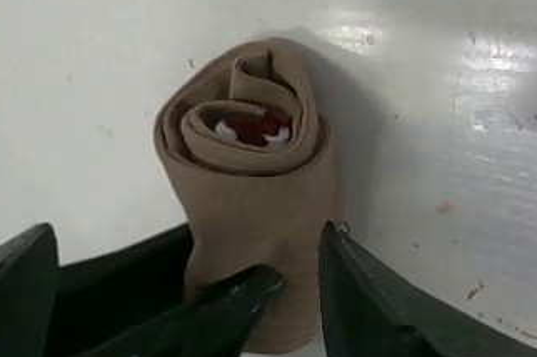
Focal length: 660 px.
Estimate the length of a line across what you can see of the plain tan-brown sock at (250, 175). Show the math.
Real span ≈ 10.4 cm
Edge pixels: (226, 54), (286, 350)
Span in pixels = √((286 - 226)² + (350 - 54)²) = 302 px
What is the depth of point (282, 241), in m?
0.198
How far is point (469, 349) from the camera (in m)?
0.080
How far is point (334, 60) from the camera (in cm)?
19.6
